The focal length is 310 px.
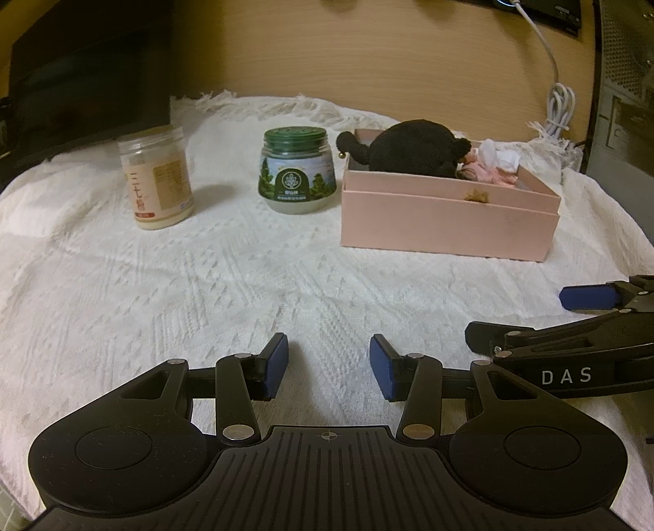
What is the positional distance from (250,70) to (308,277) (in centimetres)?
42.7

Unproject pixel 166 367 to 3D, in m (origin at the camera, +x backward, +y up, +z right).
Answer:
(-0.086, -0.033, -0.053)

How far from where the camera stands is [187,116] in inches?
17.09

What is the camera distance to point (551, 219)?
21.8 centimetres

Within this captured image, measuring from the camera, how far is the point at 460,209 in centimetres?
22.7

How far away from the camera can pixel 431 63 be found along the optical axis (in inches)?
14.67

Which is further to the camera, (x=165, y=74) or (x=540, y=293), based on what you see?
(x=165, y=74)

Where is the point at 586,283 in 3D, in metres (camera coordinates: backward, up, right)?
(-0.211, -0.016, 0.243)

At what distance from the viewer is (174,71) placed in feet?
1.490

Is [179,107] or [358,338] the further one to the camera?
[179,107]

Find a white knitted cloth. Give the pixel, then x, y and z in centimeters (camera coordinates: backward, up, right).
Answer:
[164, 286], at (-21.0, -1.5, -12.7)

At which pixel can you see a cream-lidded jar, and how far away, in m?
(155,178), 0.263 m

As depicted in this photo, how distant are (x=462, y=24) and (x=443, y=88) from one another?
118 mm

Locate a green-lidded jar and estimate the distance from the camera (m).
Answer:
(296, 170), 0.283 m

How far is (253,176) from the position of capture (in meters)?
0.406

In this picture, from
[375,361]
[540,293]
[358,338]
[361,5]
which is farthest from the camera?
[361,5]

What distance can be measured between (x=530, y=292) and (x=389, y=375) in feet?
0.568

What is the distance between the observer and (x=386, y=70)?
1.305 ft

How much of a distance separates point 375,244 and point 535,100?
39.1 cm

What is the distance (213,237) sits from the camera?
274 millimetres
